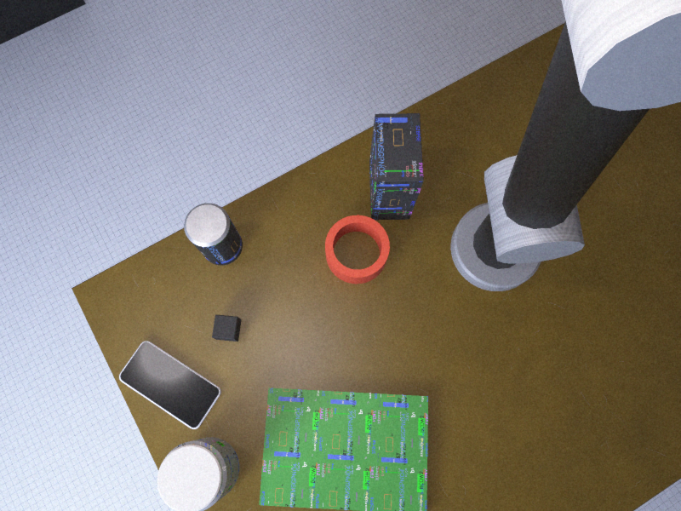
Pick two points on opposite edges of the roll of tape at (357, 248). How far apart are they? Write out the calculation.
Actual size: about 10.6 cm
Edge pixels: (357, 215), (357, 283)
Size in pixels = 283 - 215 = 68 px
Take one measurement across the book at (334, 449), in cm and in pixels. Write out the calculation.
Actual size: about 24.2 cm
Edge pixels: (263, 446), (427, 455)
Size in pixels = sqrt((427 - 263)^2 + (455 - 446)^2) = 164 px
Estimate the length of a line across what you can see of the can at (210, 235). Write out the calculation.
Actual size: about 6.1 cm
Edge pixels: (195, 245), (232, 223)
Size in pixels = sqrt((232 - 195)^2 + (245 - 223)^2) = 43 px
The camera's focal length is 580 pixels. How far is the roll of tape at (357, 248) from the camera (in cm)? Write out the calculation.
Depth = focal length * actual size / size in pixels = 580 * 10.6 / 68 = 90.4 cm
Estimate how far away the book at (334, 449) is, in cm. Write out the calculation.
Depth = focal length * actual size / size in pixels = 580 * 24.2 / 164 = 85.6 cm
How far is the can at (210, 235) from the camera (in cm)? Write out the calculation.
Depth = focal length * actual size / size in pixels = 580 * 6.1 / 43 = 82.3 cm
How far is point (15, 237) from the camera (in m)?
1.653
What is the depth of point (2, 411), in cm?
153.2
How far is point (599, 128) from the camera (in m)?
0.438
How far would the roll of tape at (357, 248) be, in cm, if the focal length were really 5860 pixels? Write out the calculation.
Depth = focal length * actual size / size in pixels = 5860 * 10.6 / 68 = 913.5 cm
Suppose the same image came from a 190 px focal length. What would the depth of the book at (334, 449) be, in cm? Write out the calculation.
Depth = focal length * actual size / size in pixels = 190 * 24.2 / 164 = 28.0 cm
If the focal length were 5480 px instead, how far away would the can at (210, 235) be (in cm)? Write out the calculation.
Depth = focal length * actual size / size in pixels = 5480 * 6.1 / 43 = 777.4 cm
